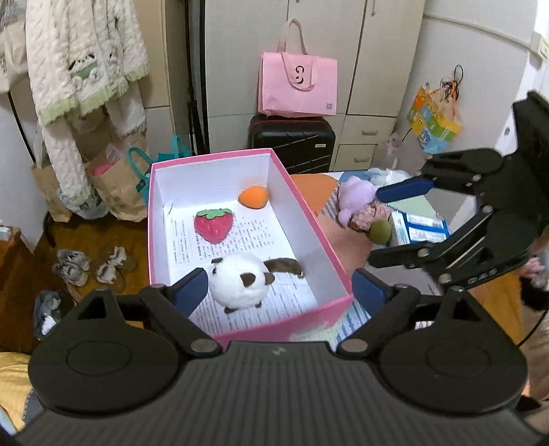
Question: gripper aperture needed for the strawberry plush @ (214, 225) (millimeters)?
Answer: 61 mm

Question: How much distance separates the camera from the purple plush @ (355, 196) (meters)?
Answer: 0.444 m

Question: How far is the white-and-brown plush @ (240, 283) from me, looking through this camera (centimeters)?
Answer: 28.8 cm

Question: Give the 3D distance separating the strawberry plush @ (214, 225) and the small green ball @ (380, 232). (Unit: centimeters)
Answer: 27.9 cm

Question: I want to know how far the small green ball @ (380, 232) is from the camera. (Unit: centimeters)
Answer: 41.9 cm

